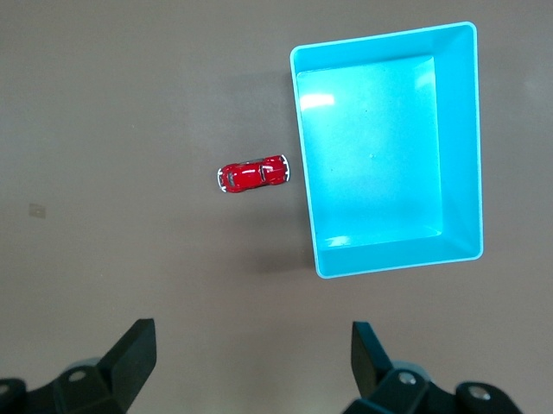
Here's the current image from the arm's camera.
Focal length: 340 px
Is the car at pixel (240, 177) at a distance of less than 20 cm from the tips of the gripper fingers? Reply YES or NO.
NO
